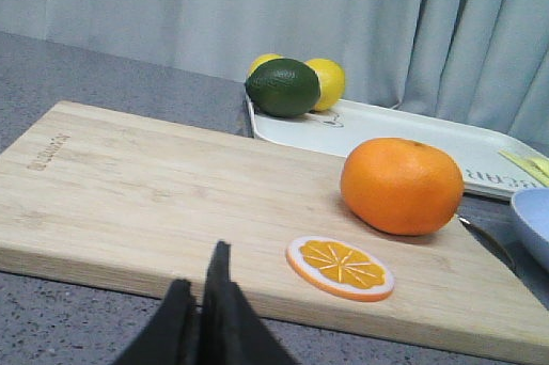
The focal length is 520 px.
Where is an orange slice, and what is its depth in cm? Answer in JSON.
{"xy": [342, 270], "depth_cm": 27.8}
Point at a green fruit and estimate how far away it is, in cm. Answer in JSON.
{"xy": [283, 86], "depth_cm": 58.1}
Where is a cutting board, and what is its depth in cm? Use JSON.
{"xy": [105, 199], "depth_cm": 30.8}
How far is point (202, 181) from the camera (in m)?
0.360
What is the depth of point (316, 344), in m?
0.250
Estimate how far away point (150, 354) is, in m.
0.086
